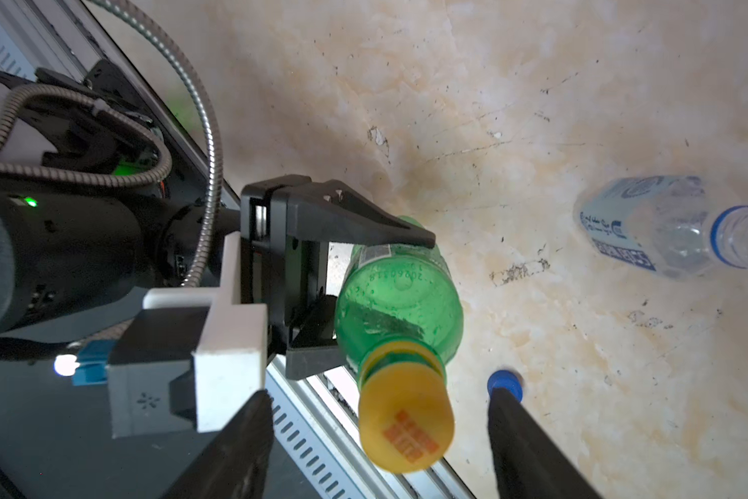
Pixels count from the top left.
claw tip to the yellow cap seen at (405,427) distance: 8 millimetres.
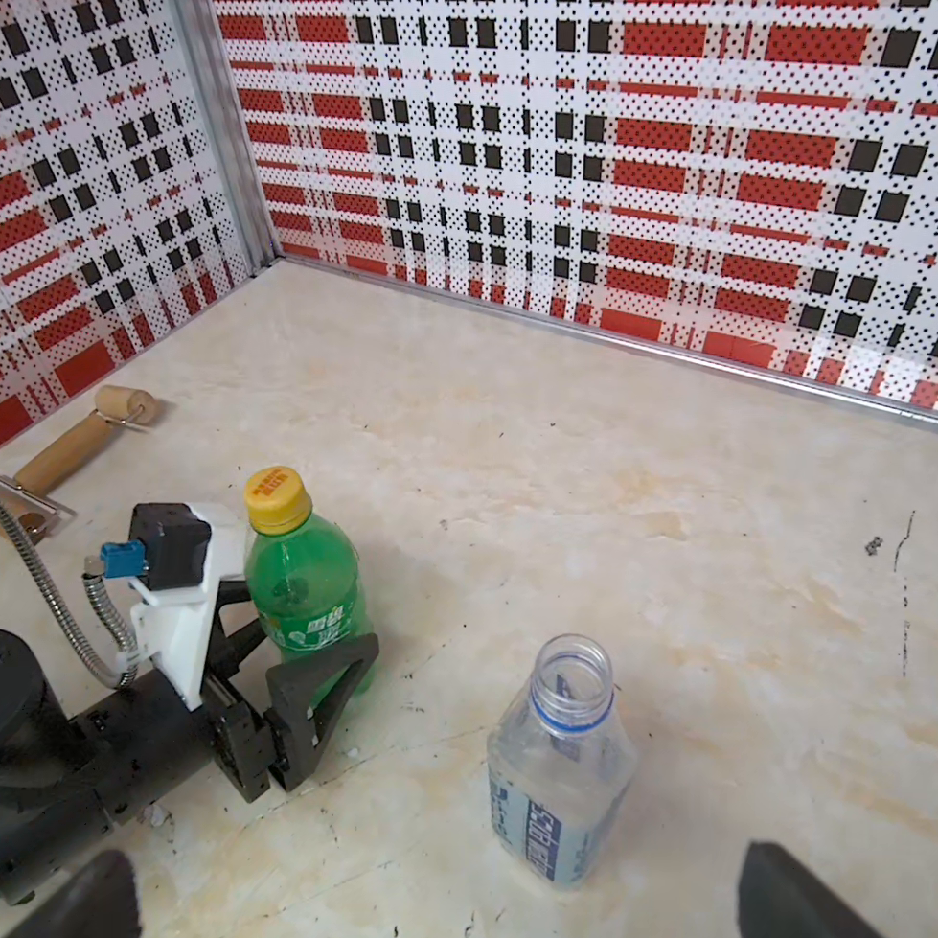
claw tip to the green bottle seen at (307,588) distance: 260 millimetres.
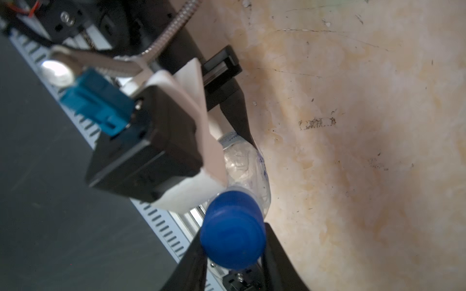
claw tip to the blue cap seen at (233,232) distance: 27 millimetres.
